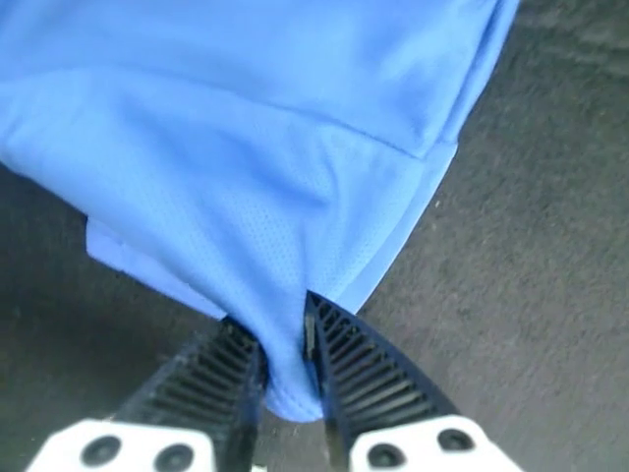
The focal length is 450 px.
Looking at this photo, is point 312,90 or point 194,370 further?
point 312,90

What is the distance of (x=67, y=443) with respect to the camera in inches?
2.90

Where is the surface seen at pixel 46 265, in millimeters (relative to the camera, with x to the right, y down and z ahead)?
(-111, 16, 189)

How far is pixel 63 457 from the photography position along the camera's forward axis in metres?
0.071

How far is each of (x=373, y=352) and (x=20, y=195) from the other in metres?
0.158

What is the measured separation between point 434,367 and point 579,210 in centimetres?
9.3

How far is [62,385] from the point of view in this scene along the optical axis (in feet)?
0.682

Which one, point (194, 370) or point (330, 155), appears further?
point (330, 155)

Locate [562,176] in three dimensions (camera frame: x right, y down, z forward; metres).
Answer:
(0.103, -0.021, 0.183)

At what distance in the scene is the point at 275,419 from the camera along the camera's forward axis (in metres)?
0.215

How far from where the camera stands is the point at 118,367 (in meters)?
0.205

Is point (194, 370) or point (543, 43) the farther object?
point (543, 43)

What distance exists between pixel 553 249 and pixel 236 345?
0.151 m

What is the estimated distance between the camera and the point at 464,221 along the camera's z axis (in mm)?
187

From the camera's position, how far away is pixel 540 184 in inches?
7.22

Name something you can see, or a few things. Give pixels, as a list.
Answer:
- blue shirt (247, 167)

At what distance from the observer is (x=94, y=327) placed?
0.652 feet

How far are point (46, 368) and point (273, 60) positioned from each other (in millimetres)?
170
